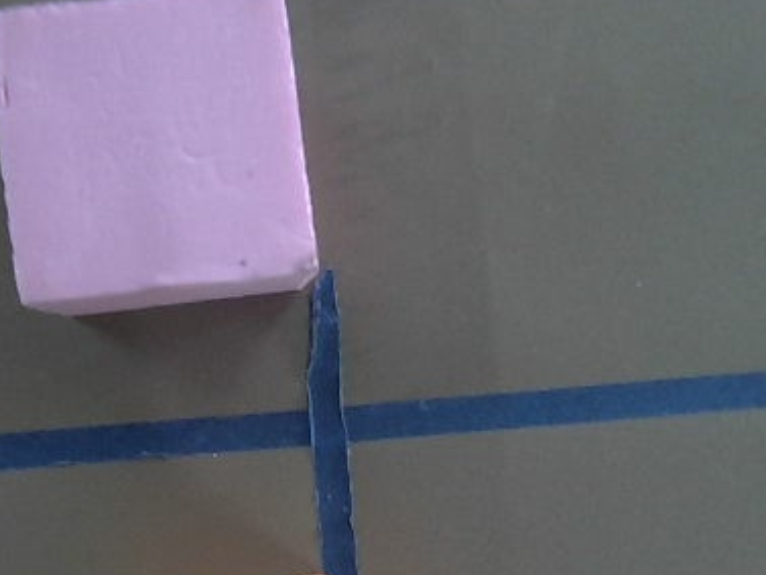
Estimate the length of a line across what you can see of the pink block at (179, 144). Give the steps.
Real span ≈ 6.2 cm
Endpoints: (2, 167), (298, 130)
Apparent span = √((298 - 2)² + (167 - 130)²) = 298 px
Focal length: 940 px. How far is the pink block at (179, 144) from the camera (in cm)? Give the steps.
Distance = focal length · real span / apparent span = 940 · 6.2 / 298 = 19.6 cm
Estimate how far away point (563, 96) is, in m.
0.257
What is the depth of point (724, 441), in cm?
25.6
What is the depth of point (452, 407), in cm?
25.5
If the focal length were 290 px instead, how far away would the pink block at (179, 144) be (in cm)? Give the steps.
Distance = focal length · real span / apparent span = 290 · 6.2 / 298 = 6.0 cm
